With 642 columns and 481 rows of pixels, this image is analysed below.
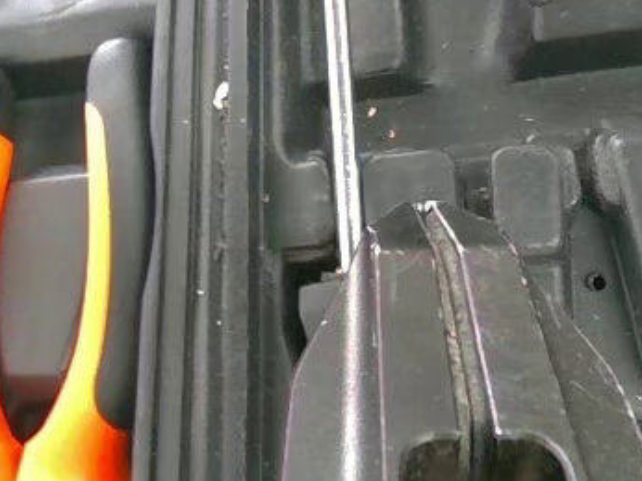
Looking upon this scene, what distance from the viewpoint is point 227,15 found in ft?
0.476

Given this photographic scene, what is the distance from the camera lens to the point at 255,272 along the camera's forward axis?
132 mm

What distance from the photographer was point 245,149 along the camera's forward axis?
136mm

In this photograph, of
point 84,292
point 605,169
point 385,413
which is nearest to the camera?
point 385,413

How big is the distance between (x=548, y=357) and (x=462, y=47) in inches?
3.92

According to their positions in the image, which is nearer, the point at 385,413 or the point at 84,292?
the point at 385,413

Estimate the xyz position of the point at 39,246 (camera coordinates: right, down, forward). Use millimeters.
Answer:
(-57, 1, 152)

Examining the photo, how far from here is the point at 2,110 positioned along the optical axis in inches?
6.44

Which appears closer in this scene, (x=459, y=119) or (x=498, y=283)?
(x=498, y=283)

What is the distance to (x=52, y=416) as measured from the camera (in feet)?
0.441

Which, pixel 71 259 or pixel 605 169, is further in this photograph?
pixel 71 259

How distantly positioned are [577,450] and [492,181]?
0.243ft

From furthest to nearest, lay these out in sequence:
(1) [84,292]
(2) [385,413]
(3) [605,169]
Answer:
(1) [84,292] > (3) [605,169] > (2) [385,413]

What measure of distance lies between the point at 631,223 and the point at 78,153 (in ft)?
0.378

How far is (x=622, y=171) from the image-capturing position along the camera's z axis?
0.401ft

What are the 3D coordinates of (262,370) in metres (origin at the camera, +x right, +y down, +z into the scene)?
(-0.010, 0.022, 0.130)

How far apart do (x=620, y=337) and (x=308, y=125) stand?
0.071 metres

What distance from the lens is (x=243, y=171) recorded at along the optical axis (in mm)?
135

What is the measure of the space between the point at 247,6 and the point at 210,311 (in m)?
0.061

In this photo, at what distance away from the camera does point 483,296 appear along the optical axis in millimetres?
71

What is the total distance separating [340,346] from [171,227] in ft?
0.243

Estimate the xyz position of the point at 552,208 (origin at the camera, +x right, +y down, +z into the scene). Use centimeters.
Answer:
(4.0, -0.5, 12.3)

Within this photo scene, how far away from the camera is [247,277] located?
13.0cm
